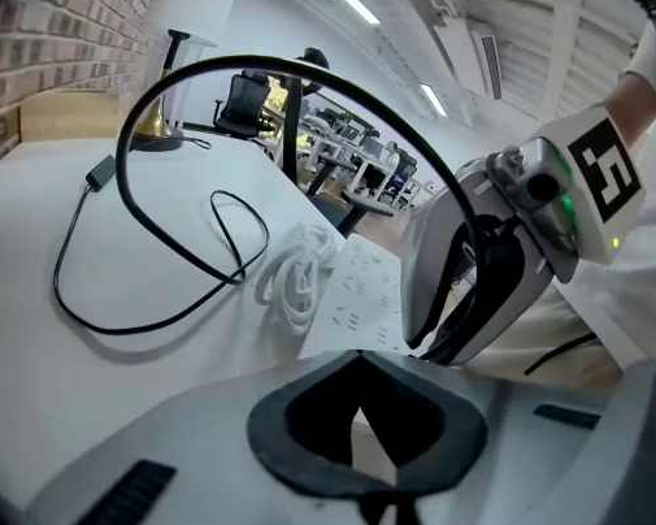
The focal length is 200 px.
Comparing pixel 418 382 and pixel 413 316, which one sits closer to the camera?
pixel 418 382

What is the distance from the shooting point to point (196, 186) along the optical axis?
255 mm

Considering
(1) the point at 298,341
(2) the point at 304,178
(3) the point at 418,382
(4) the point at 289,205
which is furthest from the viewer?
(2) the point at 304,178

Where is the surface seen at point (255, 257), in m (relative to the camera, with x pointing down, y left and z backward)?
(-0.005, 0.075, -0.200)

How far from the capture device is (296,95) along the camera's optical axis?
18.68 inches

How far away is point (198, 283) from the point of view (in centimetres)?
15.6

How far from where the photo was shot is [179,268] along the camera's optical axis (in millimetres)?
157

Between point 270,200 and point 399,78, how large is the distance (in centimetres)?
480.5

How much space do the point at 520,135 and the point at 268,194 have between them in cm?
493.0

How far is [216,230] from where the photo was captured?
0.693 ft

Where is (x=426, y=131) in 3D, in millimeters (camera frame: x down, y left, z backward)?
(-3085, -2226, -3669)

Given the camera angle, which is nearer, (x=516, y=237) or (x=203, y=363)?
(x=516, y=237)

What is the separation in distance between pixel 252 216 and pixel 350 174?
3621 millimetres

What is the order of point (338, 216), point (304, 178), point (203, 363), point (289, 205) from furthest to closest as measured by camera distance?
1. point (304, 178)
2. point (338, 216)
3. point (289, 205)
4. point (203, 363)

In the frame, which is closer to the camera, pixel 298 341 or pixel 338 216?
pixel 298 341

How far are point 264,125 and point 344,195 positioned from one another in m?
2.637

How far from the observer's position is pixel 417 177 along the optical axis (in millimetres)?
3698

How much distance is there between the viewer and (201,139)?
39.5 cm

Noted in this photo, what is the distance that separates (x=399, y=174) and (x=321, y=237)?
3.973m

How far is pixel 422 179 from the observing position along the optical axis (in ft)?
12.094

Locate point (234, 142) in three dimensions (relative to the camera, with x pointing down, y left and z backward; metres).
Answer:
(-0.331, 0.270, -0.480)

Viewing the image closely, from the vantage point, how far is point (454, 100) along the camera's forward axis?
2.863m

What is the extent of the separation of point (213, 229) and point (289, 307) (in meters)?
0.129
